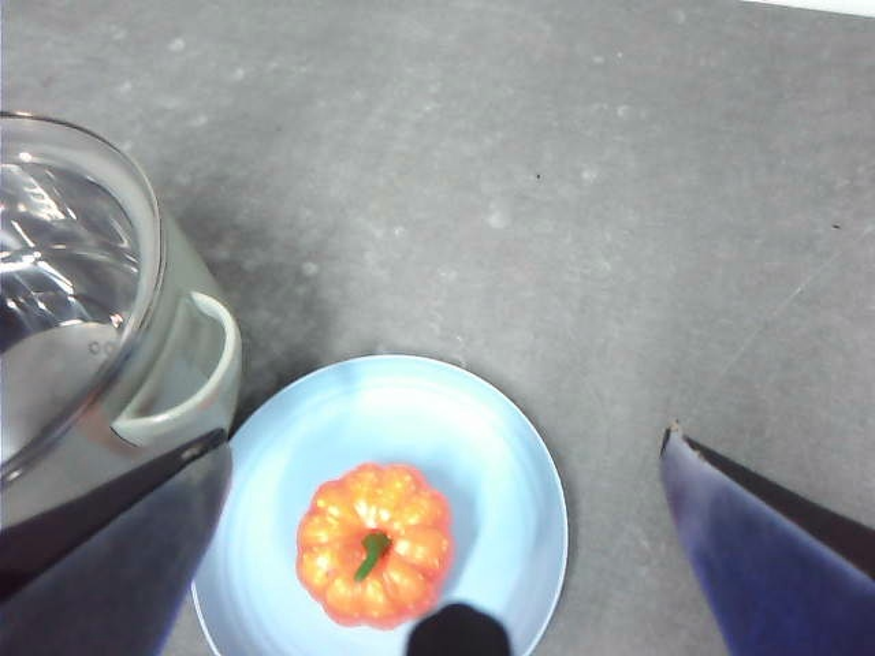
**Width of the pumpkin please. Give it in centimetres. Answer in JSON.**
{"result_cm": 7.5}

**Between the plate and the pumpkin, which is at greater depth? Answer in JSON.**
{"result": "plate"}

